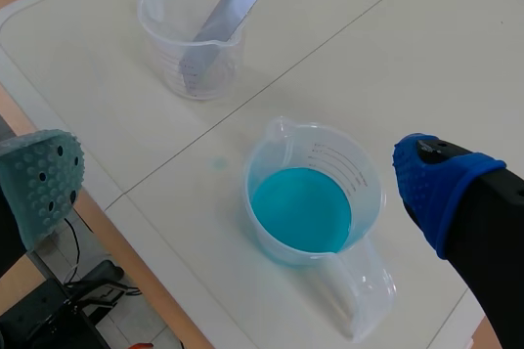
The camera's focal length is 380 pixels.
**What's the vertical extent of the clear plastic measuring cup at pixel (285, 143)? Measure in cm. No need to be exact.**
It's 9 centimeters tall.

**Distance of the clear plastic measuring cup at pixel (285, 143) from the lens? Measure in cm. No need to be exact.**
That's 28 centimeters.

